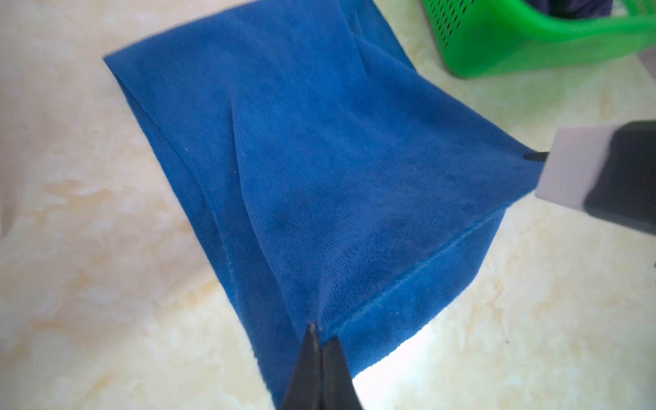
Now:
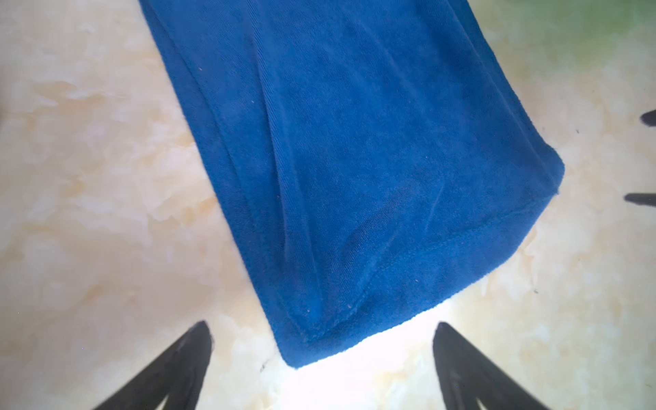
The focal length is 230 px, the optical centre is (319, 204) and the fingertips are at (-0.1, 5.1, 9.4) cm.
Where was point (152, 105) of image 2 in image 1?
[155, 197]
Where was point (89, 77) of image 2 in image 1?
[97, 174]
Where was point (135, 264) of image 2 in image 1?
[141, 351]
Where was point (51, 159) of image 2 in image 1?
[60, 254]
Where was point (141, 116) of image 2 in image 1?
[145, 207]
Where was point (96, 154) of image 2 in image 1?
[104, 246]
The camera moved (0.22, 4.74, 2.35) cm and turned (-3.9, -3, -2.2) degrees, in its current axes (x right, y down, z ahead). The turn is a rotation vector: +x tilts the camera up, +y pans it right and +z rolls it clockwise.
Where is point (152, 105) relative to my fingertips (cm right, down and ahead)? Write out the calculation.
Match in image 1: (155, 197)
Lens distortion: small, but non-square pixels can throw off triangulation
Depth ≈ 18.1 cm
Right of the camera ≈ -13.2 cm
Down from the camera ≈ -7.3 cm
From the fingertips = (right, down, depth) - fingertips = (-13.2, -7.3, 18.1) - (-0.1, 5.1, 9.4) = (-13.1, -12.4, 8.7) cm
Between the fingers? no
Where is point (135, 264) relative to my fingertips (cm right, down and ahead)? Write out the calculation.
Match in image 1: (141, 351)
Lens distortion: small, but non-square pixels can throw off triangulation
Depth ≈ 16.7 cm
Right of the camera ≈ -13.4 cm
Down from the camera ≈ 4.1 cm
From the fingertips = (right, down, depth) - fingertips = (-13.4, 4.1, 16.7) - (-0.1, 5.1, 9.4) = (-13.3, -1.0, 7.3) cm
Between the fingers? no
